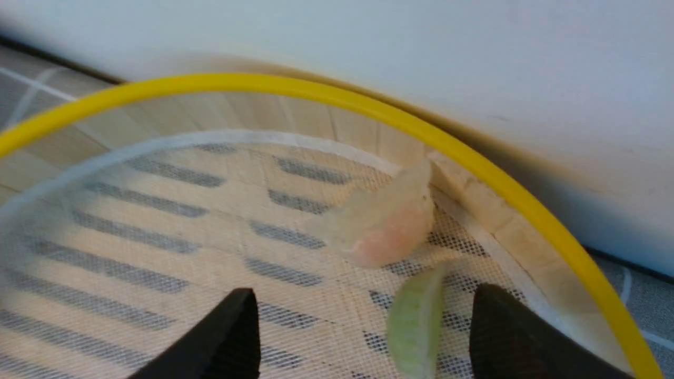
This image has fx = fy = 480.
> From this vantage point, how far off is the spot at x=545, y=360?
8.0 centimetres
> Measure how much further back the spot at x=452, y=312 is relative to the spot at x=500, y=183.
2.5 centimetres
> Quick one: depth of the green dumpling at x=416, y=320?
16.4 centimetres
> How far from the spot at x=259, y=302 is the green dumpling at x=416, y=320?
5.7 centimetres
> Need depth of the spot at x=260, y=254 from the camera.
18.0 centimetres
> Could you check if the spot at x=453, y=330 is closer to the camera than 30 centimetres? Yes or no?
yes
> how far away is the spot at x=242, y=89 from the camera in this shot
16.4 centimetres
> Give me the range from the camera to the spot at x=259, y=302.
17.5 centimetres
